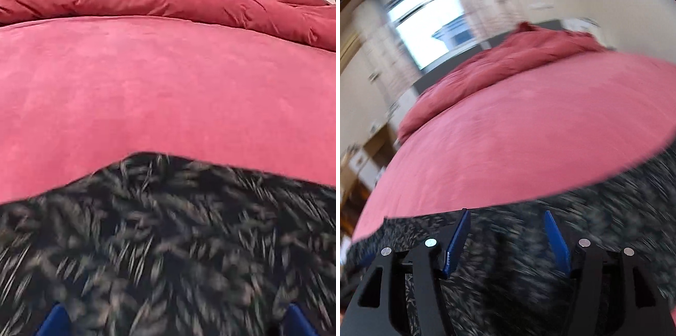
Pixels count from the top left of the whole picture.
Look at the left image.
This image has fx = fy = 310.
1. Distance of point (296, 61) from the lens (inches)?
About 25.2 inches from the camera.
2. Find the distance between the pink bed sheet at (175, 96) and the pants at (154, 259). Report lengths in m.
The distance is about 0.212 metres.
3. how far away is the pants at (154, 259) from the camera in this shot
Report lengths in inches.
The pants at (154, 259) sits about 5.4 inches away.
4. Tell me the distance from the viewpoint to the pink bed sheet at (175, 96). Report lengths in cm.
Maybe 31.6 centimetres.
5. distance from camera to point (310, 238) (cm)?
16.0 centimetres or so.
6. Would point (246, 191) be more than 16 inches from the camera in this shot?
No.
